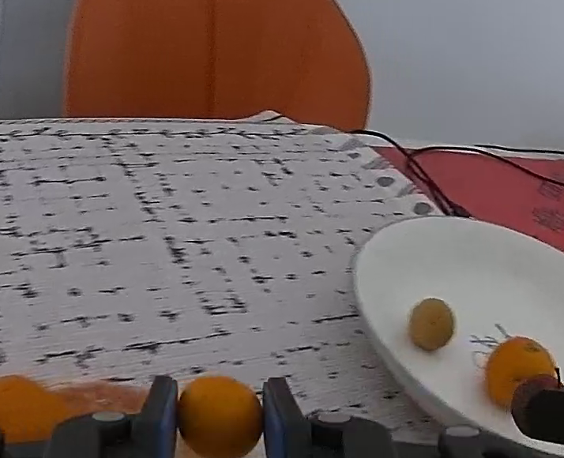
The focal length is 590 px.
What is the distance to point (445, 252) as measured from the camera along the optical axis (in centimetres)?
36.9

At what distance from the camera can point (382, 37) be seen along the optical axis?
1.254 metres

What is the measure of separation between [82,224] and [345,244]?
0.175 metres

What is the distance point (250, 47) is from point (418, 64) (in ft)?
1.573

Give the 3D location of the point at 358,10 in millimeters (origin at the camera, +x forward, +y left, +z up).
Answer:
(1311, -186, 512)

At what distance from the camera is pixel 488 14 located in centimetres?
99.7

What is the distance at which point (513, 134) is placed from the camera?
0.984 meters

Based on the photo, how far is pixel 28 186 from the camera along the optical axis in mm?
363

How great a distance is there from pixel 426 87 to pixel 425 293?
900 mm

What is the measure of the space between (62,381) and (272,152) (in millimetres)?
309

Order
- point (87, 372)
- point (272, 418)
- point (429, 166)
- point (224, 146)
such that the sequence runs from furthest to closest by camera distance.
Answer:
1. point (429, 166)
2. point (224, 146)
3. point (87, 372)
4. point (272, 418)

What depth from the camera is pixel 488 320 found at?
0.348 m

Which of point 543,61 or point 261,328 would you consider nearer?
point 261,328

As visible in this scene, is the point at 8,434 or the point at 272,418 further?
the point at 8,434

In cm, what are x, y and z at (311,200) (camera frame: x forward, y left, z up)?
(44.9, -2.3, 2.2)

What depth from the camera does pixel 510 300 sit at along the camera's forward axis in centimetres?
36.6

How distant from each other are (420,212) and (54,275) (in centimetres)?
30.0

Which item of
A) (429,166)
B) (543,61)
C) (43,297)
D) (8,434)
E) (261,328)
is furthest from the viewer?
(543,61)

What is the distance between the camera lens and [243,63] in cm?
83.0

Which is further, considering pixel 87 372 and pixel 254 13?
pixel 254 13

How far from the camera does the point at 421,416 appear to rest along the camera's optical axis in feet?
0.896

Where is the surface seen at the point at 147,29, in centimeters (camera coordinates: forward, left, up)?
(69.6, 16.5, 25.2)

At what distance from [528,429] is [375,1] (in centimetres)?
123.4
